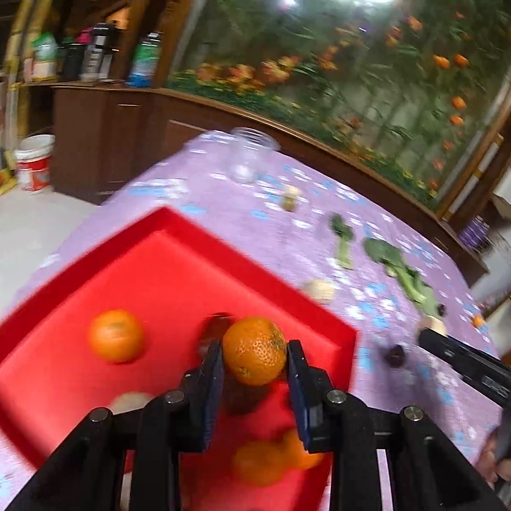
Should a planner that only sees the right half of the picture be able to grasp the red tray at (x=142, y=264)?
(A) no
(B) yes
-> A
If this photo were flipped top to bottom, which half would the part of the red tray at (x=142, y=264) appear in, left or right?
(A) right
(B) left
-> B
